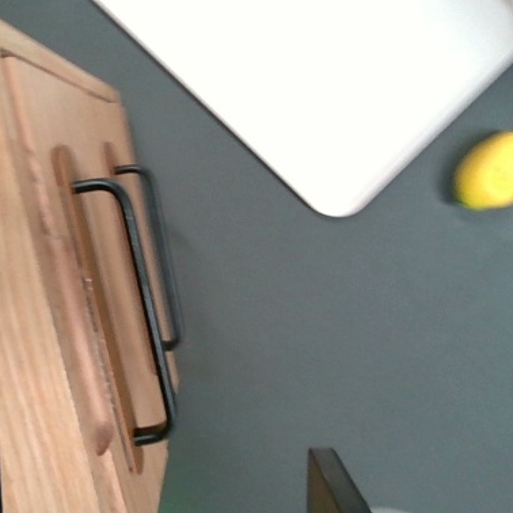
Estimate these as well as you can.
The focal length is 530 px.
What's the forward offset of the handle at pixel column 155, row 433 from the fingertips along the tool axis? 7 in or so.
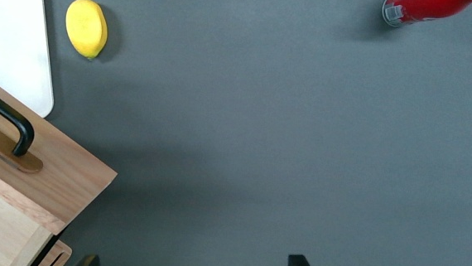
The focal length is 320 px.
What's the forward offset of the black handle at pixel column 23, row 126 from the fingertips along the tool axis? 5 in or so.
